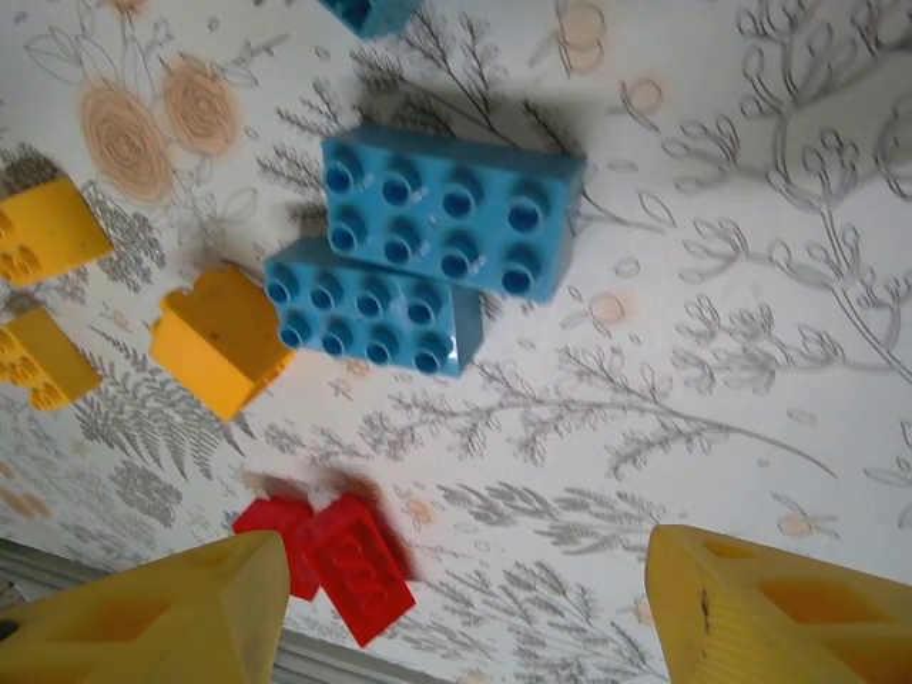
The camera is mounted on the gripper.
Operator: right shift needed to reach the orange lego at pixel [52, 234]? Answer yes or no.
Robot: no
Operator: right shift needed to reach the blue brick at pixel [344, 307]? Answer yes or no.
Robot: no
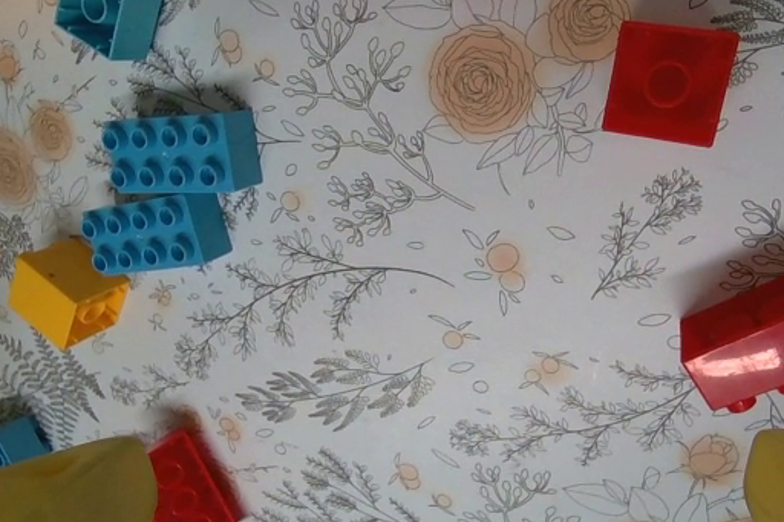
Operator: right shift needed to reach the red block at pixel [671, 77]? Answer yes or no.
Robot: yes
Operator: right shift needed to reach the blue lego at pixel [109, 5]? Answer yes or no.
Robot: no
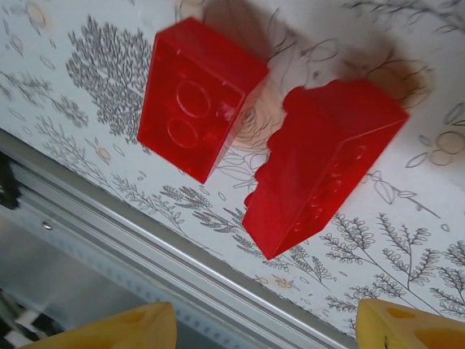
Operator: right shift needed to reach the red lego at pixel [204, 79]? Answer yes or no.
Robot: no
